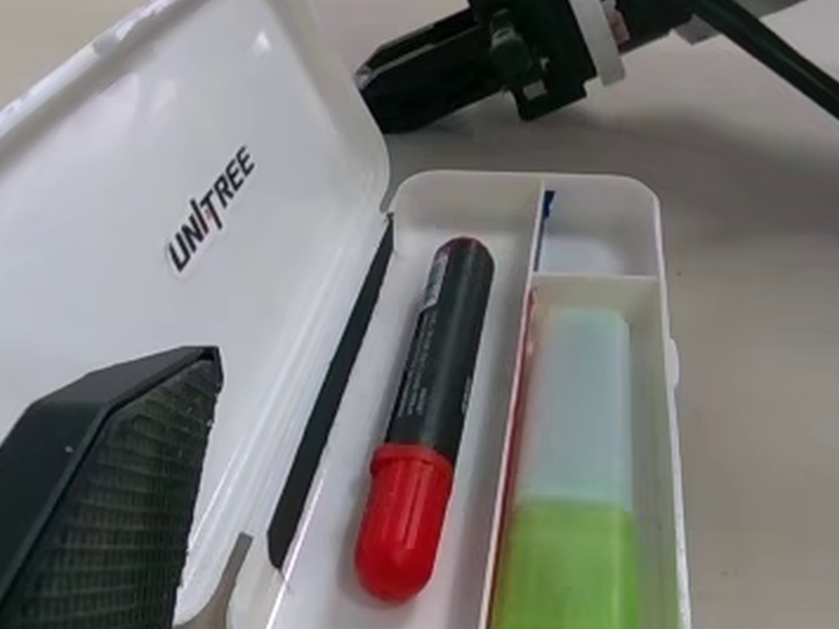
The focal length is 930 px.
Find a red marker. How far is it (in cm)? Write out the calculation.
Pixel: (423, 425)
Endpoints: (391, 412), (463, 426)
Span in pixels = sqrt((463 - 391)**2 + (426 - 412)**2) = 73 px
Physical span ~ 1.7 cm
Depth = focal length * physical span / span in pixels = 930 * 1.7 / 73 = 21.7 cm
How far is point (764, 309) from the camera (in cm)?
26.0
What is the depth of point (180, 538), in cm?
9.0
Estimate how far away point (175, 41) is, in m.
0.21
